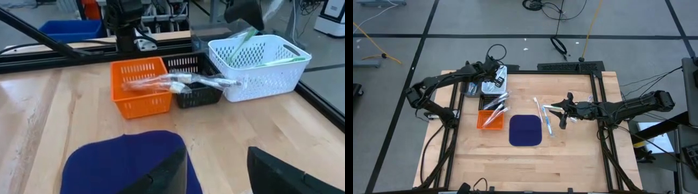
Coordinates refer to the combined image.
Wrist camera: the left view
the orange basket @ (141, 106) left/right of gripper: left
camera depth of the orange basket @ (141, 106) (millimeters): 390
